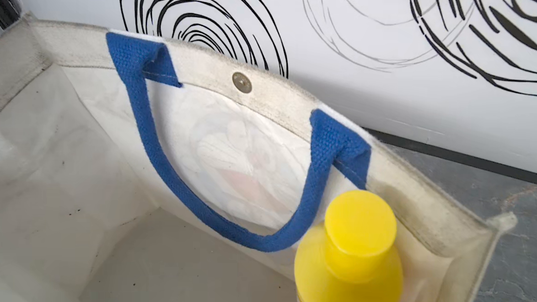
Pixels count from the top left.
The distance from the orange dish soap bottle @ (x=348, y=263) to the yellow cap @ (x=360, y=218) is 17 millimetres.
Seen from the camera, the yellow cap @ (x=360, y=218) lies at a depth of 119 millimetres.
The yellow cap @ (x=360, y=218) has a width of 26 millimetres.
